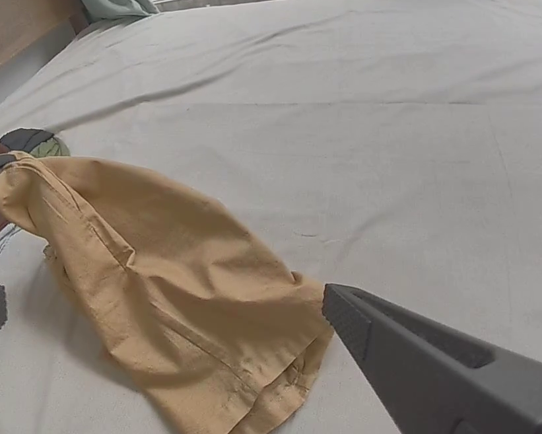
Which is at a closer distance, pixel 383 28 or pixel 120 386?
pixel 120 386

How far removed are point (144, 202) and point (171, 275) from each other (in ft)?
0.309

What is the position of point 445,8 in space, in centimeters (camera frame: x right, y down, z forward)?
(55.7, -55.5, 87.9)

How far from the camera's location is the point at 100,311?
0.365 m

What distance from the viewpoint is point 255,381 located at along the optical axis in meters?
0.346

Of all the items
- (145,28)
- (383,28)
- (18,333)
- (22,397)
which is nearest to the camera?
(22,397)

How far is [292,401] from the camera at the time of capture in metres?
0.352

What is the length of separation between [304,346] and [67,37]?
1535 millimetres

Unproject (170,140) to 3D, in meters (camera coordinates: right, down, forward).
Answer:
(-0.192, -0.145, 0.638)

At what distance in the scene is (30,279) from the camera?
45.9 centimetres

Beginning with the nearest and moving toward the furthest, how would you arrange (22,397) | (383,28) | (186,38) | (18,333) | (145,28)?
(22,397) < (18,333) < (383,28) < (186,38) < (145,28)

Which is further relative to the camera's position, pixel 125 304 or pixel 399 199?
pixel 399 199

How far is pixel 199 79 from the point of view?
0.774m

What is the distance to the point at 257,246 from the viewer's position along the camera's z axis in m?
0.378

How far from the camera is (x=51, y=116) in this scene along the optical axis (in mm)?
748

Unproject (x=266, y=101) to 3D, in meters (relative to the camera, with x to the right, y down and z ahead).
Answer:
(-0.003, -0.232, 0.685)

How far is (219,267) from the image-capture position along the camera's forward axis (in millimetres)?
369

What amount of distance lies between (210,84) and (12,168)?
51.7 cm

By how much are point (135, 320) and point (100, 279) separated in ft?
0.204

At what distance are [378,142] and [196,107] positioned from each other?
0.379 meters

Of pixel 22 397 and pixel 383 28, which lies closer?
pixel 22 397

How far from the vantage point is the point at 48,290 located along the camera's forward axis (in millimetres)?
448

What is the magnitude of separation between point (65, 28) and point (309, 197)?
4.542 feet
